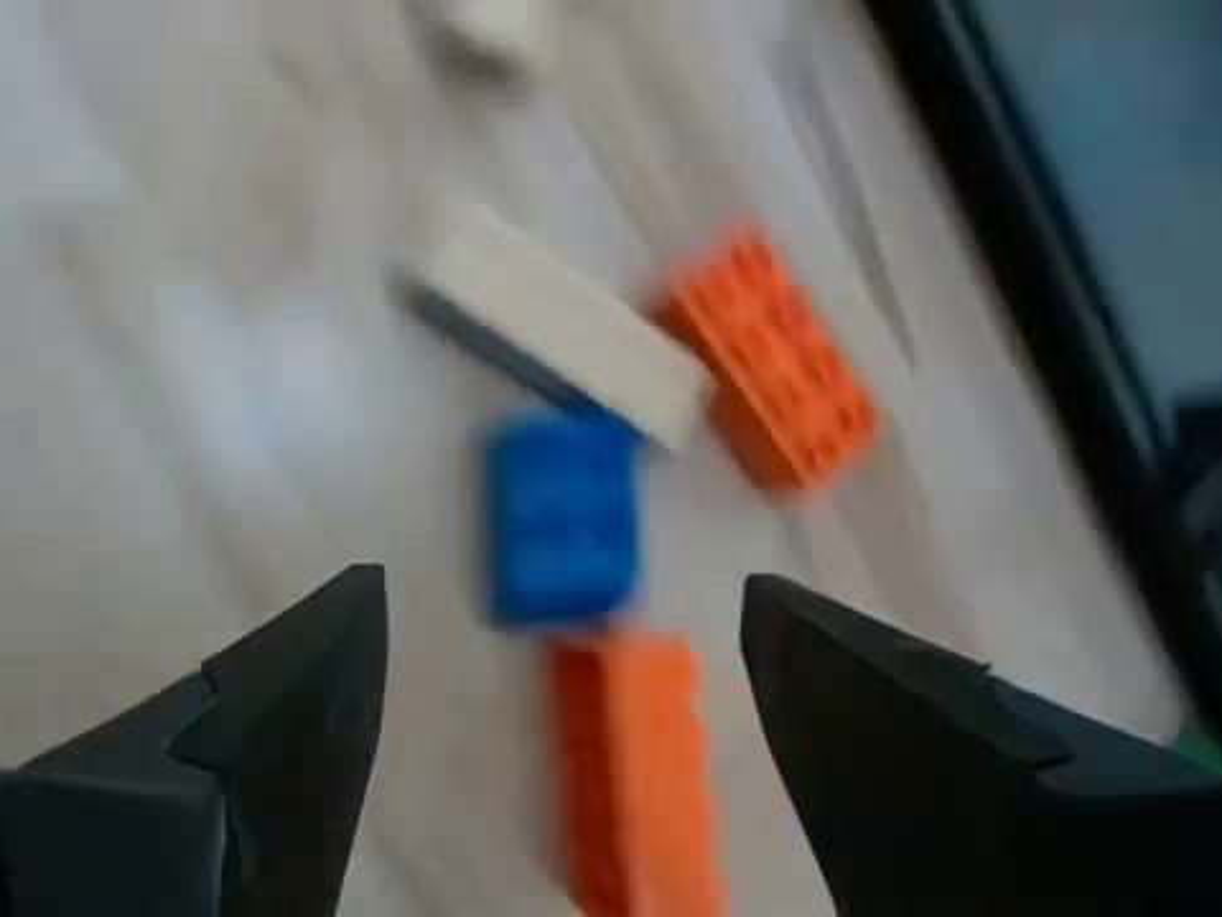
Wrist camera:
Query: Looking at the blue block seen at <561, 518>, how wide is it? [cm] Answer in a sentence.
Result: The true width of the blue block seen at <561, 518> is 3.6 cm.
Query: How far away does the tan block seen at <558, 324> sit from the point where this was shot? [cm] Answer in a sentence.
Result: Seen from the camera, the tan block seen at <558, 324> lies at a depth of 19.0 cm.
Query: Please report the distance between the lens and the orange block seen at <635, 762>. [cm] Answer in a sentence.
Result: The camera sees the orange block seen at <635, 762> at a depth of 17.5 cm.
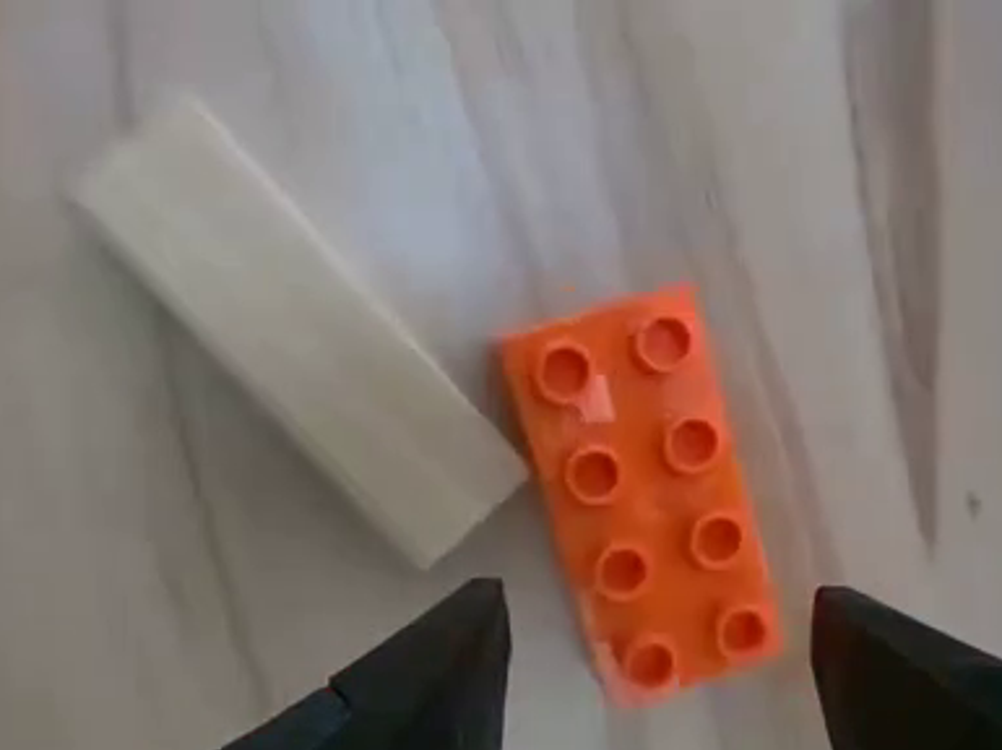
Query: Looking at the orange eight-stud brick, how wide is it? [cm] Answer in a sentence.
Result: The true width of the orange eight-stud brick is 3.2 cm.
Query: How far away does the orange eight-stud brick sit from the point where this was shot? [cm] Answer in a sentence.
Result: Seen from the camera, the orange eight-stud brick lies at a depth of 13.6 cm.
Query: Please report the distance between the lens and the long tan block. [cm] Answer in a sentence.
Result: The camera sees the long tan block at a depth of 13.4 cm.
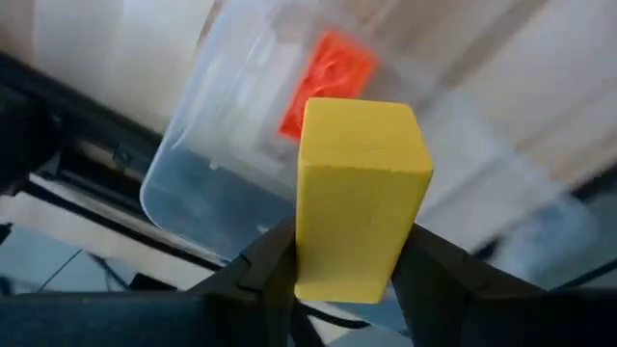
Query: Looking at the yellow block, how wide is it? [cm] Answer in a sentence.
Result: The true width of the yellow block is 2.9 cm.
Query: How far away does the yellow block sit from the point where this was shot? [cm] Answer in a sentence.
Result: Seen from the camera, the yellow block lies at a depth of 7.2 cm.
